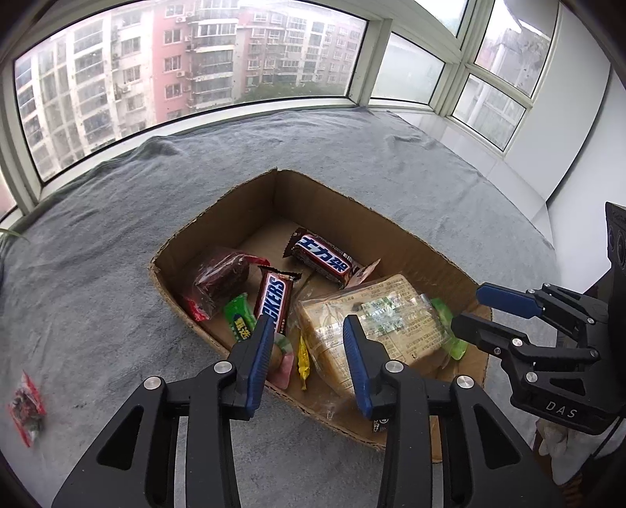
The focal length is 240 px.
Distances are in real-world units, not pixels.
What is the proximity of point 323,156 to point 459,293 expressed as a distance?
12.34 inches

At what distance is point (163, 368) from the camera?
6.29 inches

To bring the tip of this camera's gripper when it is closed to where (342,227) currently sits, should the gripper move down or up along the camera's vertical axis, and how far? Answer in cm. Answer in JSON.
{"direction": "up", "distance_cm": 6.8}

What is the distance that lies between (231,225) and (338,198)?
107 millimetres

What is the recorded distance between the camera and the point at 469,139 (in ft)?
3.120

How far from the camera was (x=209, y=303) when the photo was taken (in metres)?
0.171

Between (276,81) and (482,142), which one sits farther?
(482,142)

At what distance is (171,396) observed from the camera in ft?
0.211

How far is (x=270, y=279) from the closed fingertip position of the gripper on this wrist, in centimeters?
7.6

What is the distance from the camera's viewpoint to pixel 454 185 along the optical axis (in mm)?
445

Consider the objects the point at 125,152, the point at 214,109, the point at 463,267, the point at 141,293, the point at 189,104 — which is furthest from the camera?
the point at 214,109

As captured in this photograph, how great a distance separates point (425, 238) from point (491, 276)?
5.23 inches

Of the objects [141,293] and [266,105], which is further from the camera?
[266,105]

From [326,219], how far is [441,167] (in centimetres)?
43.1

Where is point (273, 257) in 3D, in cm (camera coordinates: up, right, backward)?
(0.3, -3.6, -24.2)

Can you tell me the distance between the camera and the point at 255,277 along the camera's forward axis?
22.4 cm

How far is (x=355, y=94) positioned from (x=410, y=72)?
38.1cm

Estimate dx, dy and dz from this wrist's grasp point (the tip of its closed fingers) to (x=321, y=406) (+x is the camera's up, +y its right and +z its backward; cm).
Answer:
(-8.1, 1.0, -3.4)

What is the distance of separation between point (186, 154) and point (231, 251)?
0.864 feet

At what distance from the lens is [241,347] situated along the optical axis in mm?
90

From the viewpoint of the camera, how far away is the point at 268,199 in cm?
25.0

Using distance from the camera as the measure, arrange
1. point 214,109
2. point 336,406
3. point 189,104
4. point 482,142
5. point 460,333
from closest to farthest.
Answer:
point 460,333
point 336,406
point 189,104
point 214,109
point 482,142

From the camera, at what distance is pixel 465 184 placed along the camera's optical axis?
0.467m

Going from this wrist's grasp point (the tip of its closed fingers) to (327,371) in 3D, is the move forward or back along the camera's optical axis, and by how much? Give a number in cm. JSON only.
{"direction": "forward", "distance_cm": 2.5}

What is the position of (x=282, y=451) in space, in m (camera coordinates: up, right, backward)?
(-0.147, -0.020, -0.140)

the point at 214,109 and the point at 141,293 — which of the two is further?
the point at 214,109

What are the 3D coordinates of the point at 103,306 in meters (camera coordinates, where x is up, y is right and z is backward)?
(-0.047, -0.206, -0.174)
